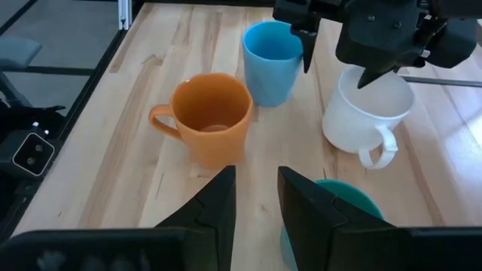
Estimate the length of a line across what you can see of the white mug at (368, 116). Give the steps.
Actual size ≈ 7.5 cm
Endpoints: (328, 102), (395, 126)
Size in pixels = √((395 - 328)² + (126 - 102)²) = 71 px
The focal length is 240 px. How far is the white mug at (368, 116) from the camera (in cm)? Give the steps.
Depth = focal length × actual size / size in pixels = 240 × 7.5 / 71 = 25.4 cm
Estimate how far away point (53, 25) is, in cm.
184.2
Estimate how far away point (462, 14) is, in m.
0.166
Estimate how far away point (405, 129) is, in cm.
35.6
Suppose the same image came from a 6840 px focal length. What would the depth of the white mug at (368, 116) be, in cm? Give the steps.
Depth = focal length × actual size / size in pixels = 6840 × 7.5 / 71 = 722.5 cm
